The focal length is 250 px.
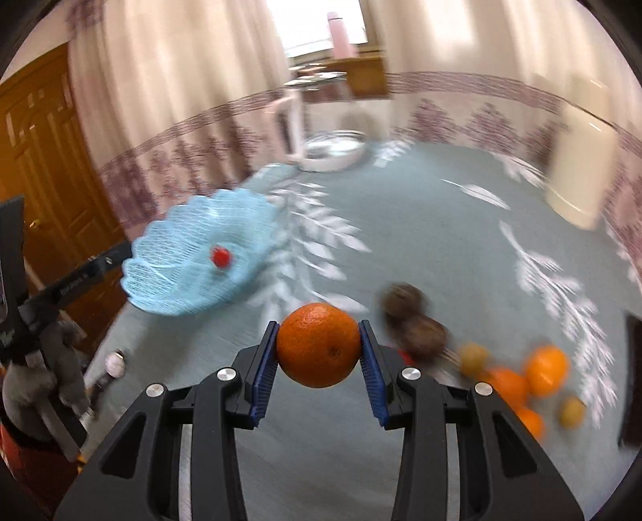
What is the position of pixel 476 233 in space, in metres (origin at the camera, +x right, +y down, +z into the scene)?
(0.193, -0.038, 0.257)

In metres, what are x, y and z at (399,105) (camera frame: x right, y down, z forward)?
(0.184, -0.360, 0.455)

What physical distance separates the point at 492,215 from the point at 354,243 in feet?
0.659

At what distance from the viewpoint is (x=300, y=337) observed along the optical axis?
0.321 feet

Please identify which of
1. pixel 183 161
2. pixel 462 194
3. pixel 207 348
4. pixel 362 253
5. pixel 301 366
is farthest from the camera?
pixel 183 161

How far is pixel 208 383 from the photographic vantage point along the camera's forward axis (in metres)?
0.068

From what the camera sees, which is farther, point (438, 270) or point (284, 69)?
point (284, 69)

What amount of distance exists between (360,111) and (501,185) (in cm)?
42.9

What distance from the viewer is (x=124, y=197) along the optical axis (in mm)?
1100

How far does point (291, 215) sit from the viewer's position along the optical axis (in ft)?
1.190

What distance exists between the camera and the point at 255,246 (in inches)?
12.23

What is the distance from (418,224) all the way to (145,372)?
374mm

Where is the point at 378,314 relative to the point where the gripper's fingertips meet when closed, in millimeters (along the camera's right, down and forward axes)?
(53, 10, 90)

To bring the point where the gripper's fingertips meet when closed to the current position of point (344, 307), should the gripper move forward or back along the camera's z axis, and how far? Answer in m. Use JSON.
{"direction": "forward", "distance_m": 0.104}

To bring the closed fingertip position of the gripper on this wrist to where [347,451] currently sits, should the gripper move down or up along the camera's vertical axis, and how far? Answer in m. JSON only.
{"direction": "down", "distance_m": 0.096}

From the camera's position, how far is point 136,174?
107.7 cm

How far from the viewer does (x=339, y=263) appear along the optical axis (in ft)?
0.901

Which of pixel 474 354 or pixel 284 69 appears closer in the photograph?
pixel 474 354

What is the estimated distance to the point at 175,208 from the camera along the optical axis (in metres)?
0.327

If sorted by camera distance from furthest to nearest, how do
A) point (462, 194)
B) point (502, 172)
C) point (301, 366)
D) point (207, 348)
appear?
1. point (502, 172)
2. point (462, 194)
3. point (207, 348)
4. point (301, 366)

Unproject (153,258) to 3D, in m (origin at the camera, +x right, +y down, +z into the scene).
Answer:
(-0.237, -0.008, 0.297)

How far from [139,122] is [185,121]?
470 mm

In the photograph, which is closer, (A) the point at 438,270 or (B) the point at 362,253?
(A) the point at 438,270

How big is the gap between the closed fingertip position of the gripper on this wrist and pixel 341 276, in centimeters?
13.6

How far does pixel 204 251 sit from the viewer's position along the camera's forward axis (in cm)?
33.4

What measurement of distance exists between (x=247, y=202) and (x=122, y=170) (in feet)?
4.293

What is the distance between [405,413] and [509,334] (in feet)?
0.590
